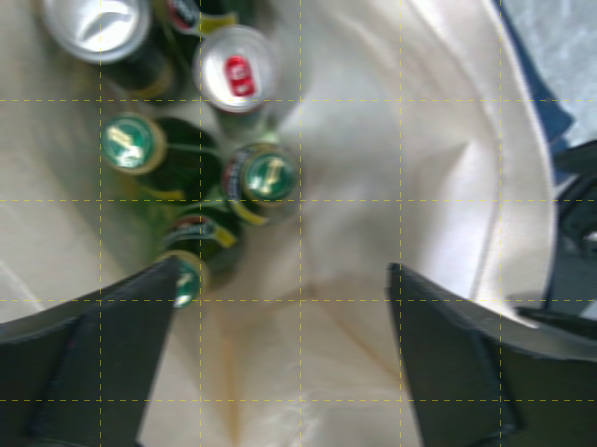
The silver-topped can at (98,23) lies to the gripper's left.
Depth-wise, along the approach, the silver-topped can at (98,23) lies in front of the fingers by 13.0 centimetres.
